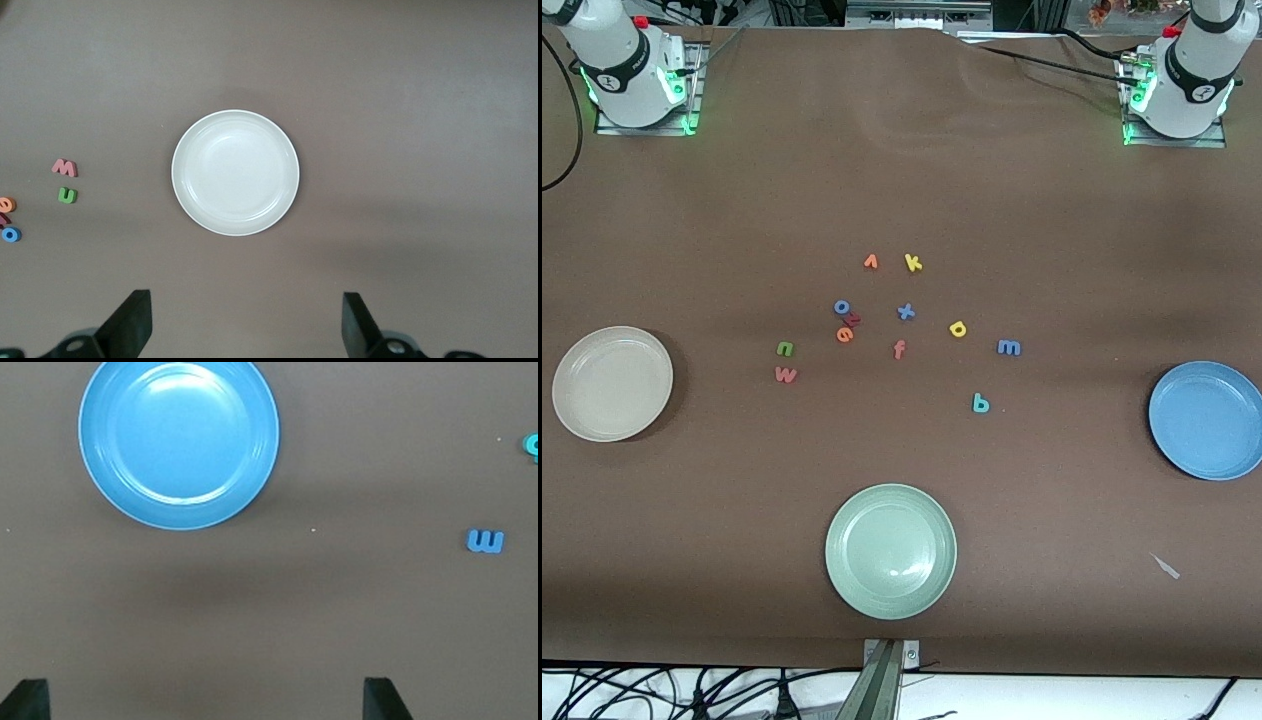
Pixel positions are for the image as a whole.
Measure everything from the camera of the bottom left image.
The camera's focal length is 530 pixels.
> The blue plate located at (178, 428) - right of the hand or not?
No
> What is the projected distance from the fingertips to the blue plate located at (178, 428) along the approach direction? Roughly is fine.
About 39 cm
